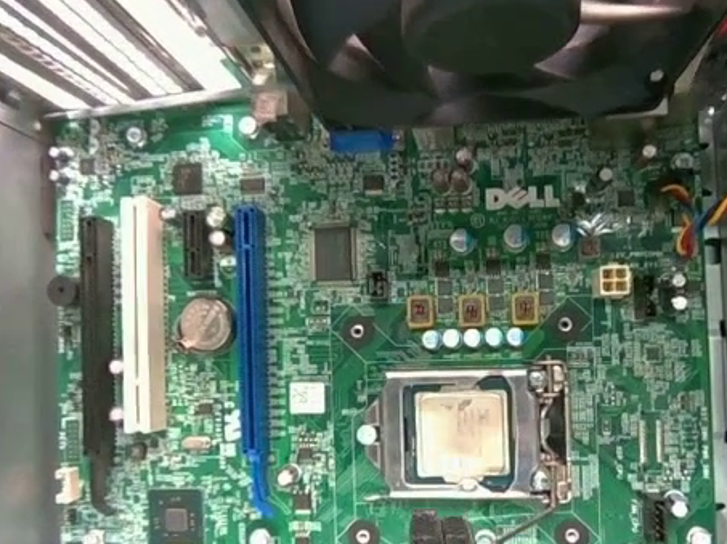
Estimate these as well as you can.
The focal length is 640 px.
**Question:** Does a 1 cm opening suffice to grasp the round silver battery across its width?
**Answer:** nope

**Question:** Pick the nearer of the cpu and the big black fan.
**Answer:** the big black fan

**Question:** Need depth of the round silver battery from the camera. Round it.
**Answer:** 24 cm

